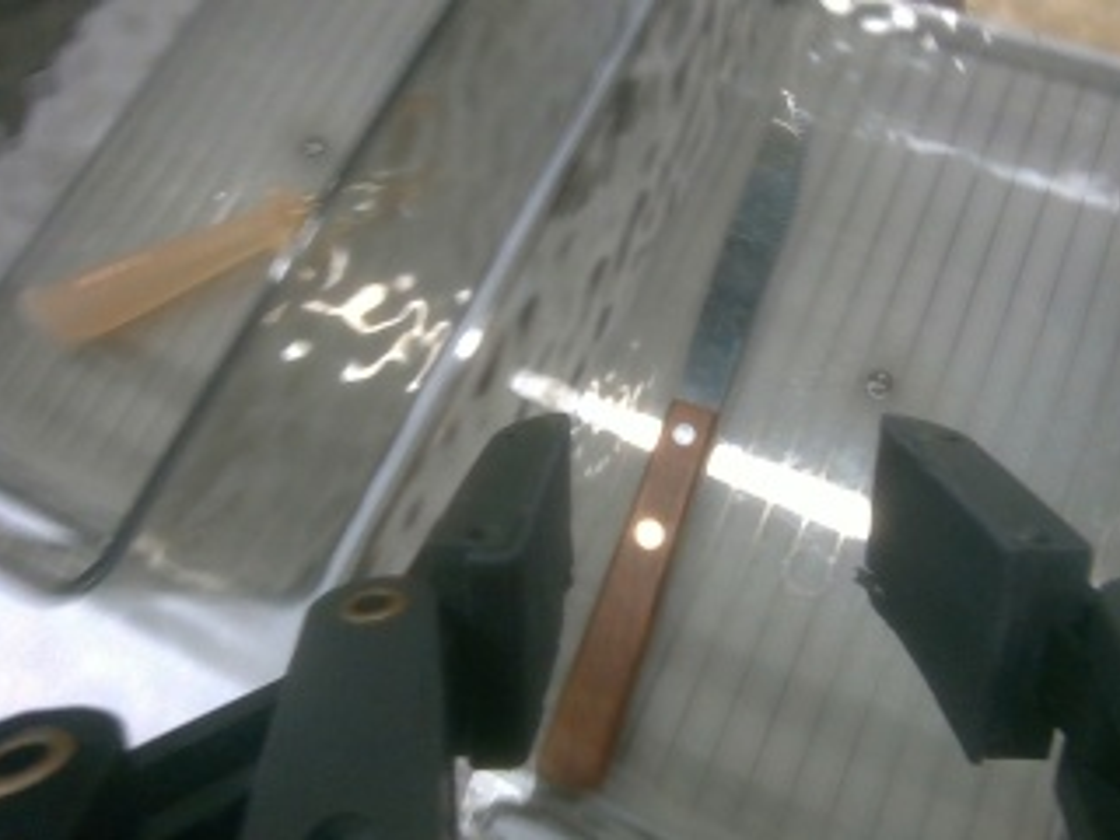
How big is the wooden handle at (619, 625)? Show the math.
Real span ≈ 10.2 cm
Edges: (565, 789), (692, 407)
Span in pixels = √((692 - 565)² + (789 - 407)²) = 403 px
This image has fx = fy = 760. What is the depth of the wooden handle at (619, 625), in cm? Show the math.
Distance from the camera = focal length · real span / span in pixels = 760 · 10.2 / 403 = 19.2 cm
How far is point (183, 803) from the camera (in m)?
0.061
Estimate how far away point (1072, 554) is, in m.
0.070
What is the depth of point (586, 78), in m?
0.237
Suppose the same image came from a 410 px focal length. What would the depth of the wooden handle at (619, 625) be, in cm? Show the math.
Distance from the camera = focal length · real span / span in pixels = 410 · 10.2 / 403 = 10.4 cm
